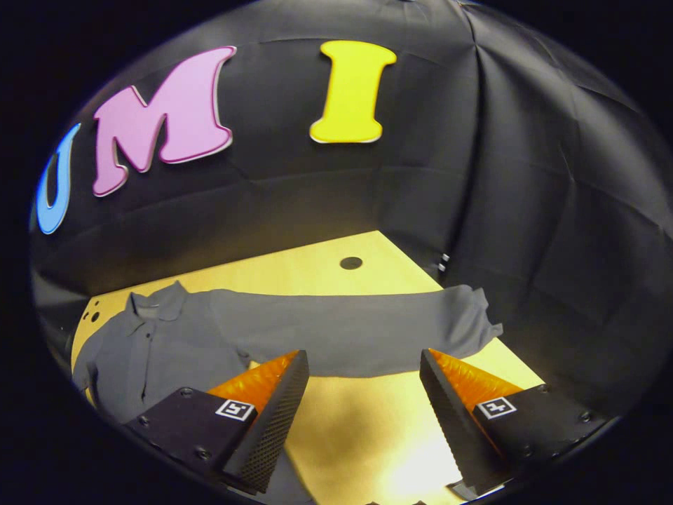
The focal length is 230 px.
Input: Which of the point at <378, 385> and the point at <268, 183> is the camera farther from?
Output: the point at <268, 183>
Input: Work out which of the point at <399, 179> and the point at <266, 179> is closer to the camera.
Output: the point at <266, 179>
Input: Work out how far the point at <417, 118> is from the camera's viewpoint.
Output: 43.7 centimeters
